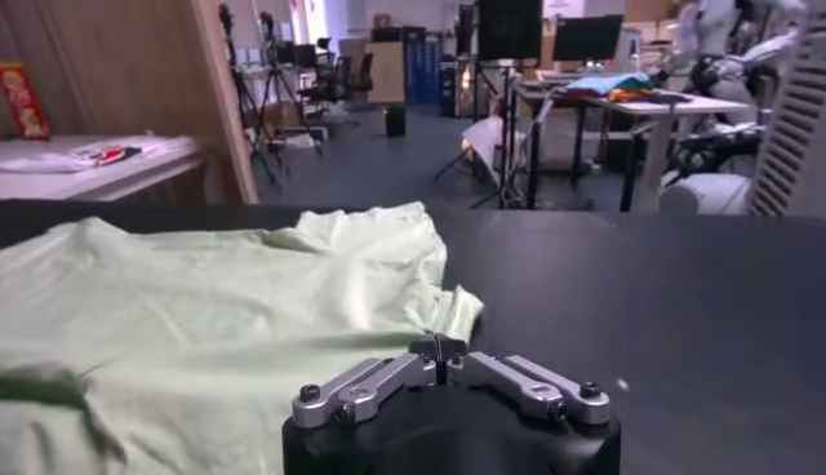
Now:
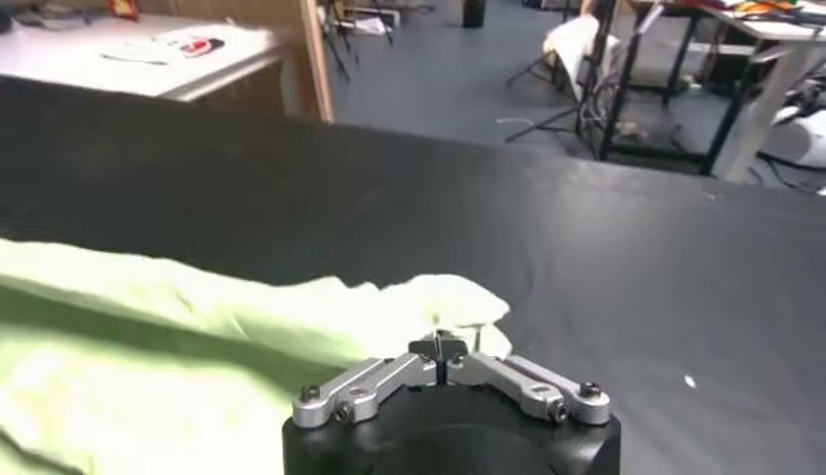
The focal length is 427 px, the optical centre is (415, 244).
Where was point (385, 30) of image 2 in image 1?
[314, 143]
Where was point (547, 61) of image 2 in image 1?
[467, 157]
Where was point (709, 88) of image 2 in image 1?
[607, 168]
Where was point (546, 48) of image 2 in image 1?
[464, 146]
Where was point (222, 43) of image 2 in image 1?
[138, 150]
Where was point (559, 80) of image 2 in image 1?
[479, 172]
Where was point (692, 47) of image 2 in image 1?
[586, 136]
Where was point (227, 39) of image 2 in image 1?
[144, 146]
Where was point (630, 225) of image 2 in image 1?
[545, 255]
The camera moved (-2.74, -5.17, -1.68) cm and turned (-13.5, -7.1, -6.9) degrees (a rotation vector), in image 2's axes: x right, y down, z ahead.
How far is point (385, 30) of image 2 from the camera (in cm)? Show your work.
Same point in image 1: (314, 143)
Lens distortion: small
Corrected for the turn = (314, 143) rotated by (13.5, 7.1, 6.9) degrees = (382, 22)
Shift in y = 22 − 30 = -8 px, too small to triangulate
Estimated depth ≈ 440.7 cm
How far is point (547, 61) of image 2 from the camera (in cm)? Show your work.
Same point in image 1: (467, 157)
Lens distortion: small
Corrected for the turn = (467, 157) rotated by (13.5, 7.1, 6.9) degrees = (546, 52)
Shift in y = 52 − 61 = -9 px, too small to triangulate
Estimated depth ≈ 342.9 cm
